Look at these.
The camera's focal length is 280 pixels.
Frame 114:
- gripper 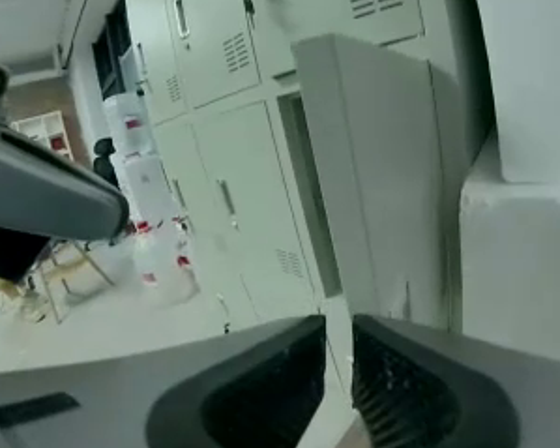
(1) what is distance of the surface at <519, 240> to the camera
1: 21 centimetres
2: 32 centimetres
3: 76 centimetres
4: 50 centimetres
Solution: 1: 21 centimetres
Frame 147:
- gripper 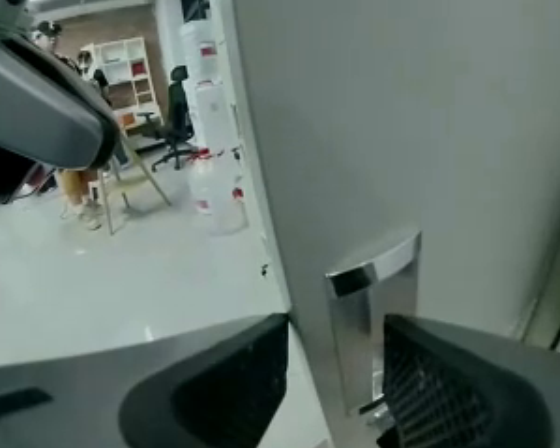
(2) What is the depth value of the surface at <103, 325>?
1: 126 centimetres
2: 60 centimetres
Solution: 1: 126 centimetres
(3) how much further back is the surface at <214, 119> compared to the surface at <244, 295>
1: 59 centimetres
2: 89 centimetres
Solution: 1: 59 centimetres
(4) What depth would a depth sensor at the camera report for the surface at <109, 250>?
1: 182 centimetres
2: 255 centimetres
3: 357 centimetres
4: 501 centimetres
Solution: 1: 182 centimetres
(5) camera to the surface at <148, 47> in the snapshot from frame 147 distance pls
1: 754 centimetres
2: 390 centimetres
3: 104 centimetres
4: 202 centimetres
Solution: 2: 390 centimetres
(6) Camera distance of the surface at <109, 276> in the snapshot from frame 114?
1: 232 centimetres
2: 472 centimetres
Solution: 1: 232 centimetres
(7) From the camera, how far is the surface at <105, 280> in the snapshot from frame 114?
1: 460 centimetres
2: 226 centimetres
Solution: 2: 226 centimetres
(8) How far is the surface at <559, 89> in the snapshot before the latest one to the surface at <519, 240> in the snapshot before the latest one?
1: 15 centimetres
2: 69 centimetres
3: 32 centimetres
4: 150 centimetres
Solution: 1: 15 centimetres
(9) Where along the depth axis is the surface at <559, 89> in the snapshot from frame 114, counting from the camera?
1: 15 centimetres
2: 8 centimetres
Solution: 1: 15 centimetres
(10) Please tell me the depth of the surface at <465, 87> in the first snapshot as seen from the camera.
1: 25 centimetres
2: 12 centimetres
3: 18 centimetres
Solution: 1: 25 centimetres
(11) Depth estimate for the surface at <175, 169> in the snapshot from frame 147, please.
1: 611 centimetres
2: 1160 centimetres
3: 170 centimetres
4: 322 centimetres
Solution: 4: 322 centimetres
